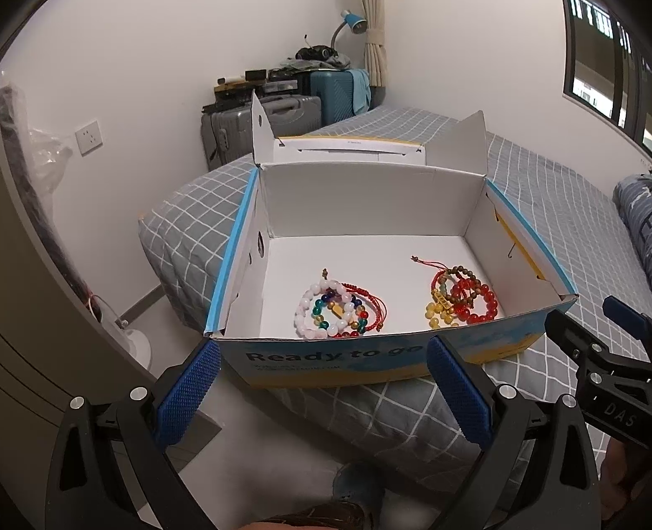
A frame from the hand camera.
- sensor-to-open cardboard box located at (449, 201) distance: 35 centimeters
- spatial distance the box lid located at (349, 146) to the open cardboard box located at (449, 201): 27 centimeters
- estimated depth of the box lid located at (349, 146): 52 centimeters
- deeper of the surface at (338, 293) and the surface at (430, 424): the surface at (338, 293)
